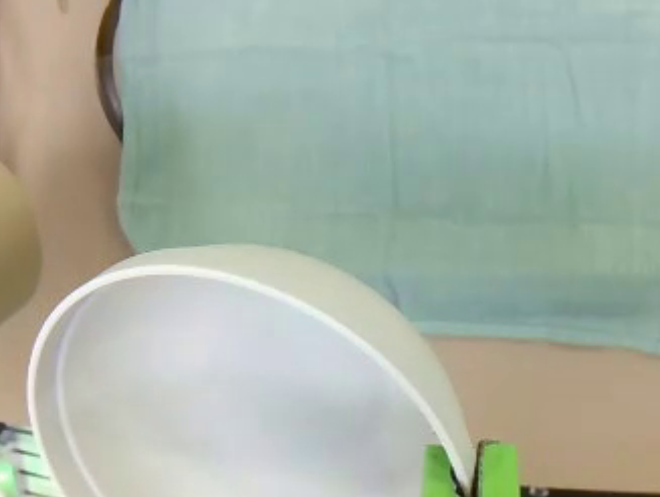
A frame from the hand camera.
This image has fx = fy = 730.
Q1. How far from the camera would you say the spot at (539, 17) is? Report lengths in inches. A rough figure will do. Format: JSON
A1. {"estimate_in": 16}

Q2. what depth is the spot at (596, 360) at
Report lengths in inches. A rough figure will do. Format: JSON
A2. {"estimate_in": 18}

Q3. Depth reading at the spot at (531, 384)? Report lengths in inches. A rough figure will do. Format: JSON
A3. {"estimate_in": 18}

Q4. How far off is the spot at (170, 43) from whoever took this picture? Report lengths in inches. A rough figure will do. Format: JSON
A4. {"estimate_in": 19}

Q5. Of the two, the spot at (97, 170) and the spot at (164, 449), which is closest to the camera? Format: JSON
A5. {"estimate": "spot at (164, 449)"}

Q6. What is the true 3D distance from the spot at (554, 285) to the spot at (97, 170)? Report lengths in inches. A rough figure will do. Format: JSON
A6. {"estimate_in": 14}

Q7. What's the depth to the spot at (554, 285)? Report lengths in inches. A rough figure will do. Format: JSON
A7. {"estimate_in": 17}

